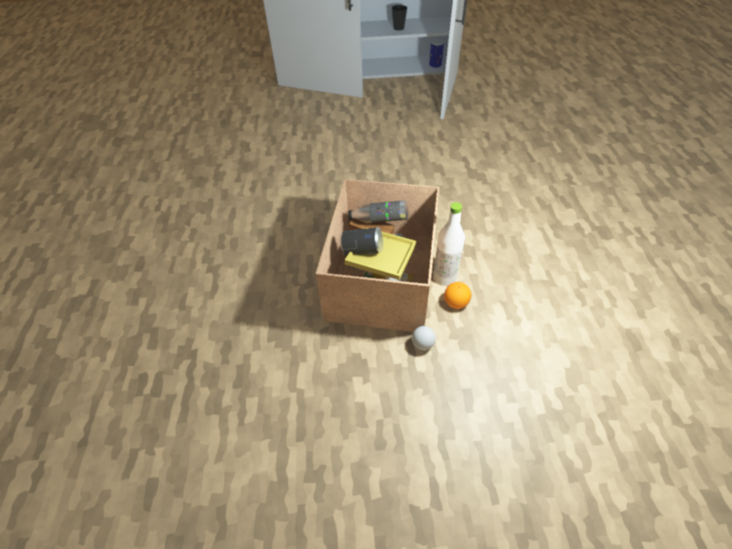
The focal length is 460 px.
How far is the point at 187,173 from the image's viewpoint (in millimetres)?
1869

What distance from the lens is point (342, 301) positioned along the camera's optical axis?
1.289m

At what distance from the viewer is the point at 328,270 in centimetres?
135.5

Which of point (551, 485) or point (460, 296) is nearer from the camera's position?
point (551, 485)

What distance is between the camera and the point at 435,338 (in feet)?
4.196

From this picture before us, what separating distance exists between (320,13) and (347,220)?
1.034 metres

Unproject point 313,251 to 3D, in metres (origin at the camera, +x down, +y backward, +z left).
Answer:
(-0.080, -1.569, 0.179)

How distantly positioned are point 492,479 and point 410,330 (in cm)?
44.7

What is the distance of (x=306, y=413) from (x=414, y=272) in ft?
1.858

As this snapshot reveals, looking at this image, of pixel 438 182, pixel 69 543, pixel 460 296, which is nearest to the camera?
pixel 69 543

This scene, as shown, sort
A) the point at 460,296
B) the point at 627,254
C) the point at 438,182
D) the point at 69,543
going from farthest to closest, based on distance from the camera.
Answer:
the point at 438,182 → the point at 627,254 → the point at 460,296 → the point at 69,543

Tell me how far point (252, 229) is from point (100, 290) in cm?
52.3

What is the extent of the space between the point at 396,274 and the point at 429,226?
366mm

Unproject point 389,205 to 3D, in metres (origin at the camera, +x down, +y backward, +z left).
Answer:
(-0.210, -1.399, -0.071)

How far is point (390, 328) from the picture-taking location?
135.1 cm

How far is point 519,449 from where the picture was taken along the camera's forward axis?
1121 mm

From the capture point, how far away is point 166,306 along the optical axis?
4.703 ft

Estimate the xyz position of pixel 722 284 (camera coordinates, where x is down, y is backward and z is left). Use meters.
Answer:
(0.030, -1.433, -1.110)

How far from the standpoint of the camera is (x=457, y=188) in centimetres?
176.2

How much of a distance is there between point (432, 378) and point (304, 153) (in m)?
1.138

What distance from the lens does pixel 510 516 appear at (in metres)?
1.027

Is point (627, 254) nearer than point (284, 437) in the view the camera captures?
No
